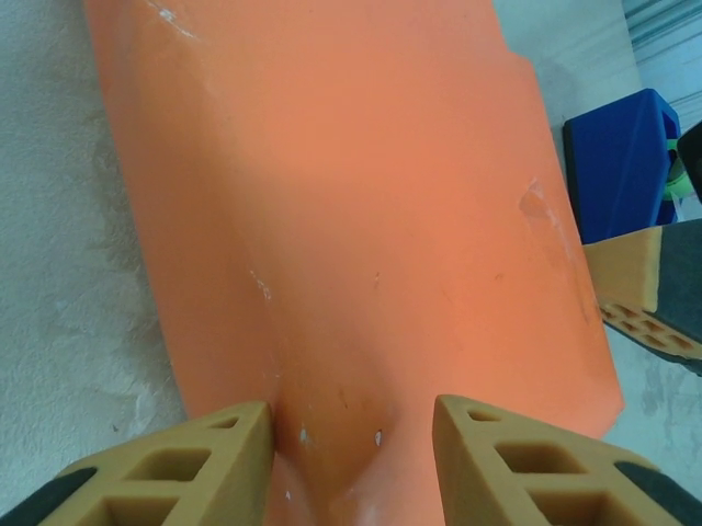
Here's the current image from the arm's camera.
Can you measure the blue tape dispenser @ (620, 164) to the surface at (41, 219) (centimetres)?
Around 36.2 cm.
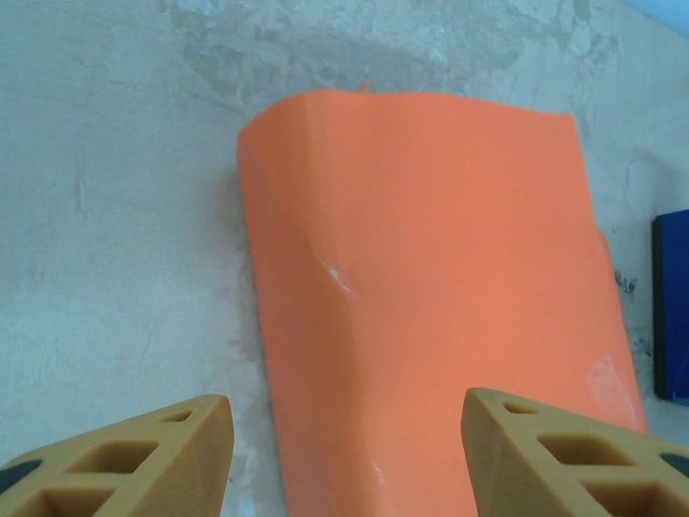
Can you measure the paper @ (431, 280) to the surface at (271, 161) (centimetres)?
Around 6.9 cm.
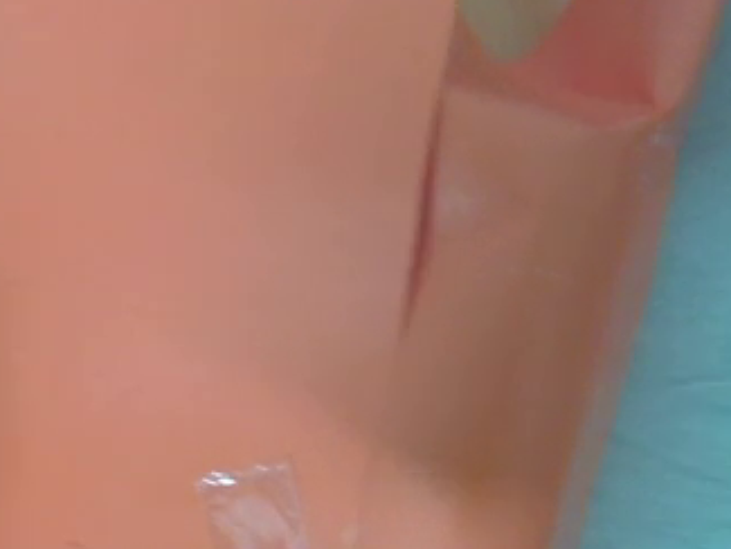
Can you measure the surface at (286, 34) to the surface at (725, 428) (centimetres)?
Around 10.6 cm.
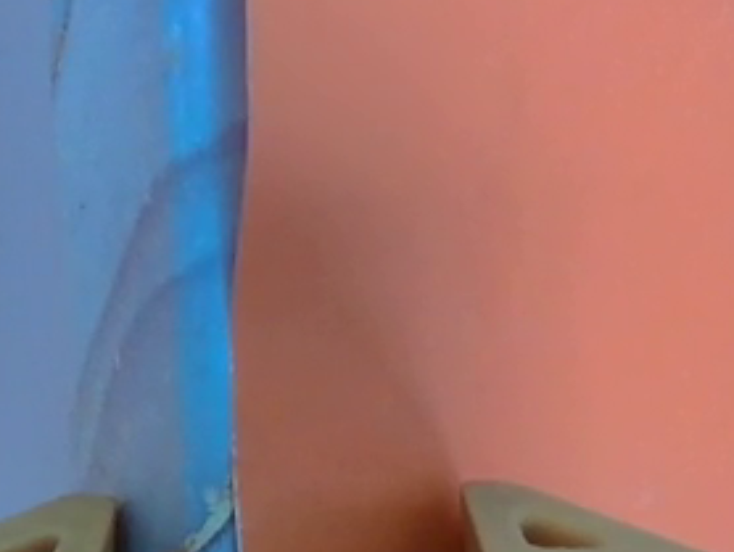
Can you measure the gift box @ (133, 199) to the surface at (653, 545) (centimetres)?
Around 5.0 cm.
